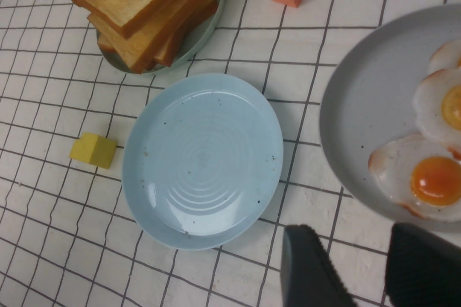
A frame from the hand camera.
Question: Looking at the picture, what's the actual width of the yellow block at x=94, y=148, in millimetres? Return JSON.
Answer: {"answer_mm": 35}

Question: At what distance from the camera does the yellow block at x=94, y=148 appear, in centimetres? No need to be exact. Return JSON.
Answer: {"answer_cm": 46}

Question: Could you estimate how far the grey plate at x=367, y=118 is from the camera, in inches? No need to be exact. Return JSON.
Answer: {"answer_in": 14}

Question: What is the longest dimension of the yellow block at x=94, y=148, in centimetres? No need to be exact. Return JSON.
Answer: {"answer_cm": 5}

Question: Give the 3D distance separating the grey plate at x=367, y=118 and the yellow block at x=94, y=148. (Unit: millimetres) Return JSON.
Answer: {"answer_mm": 297}

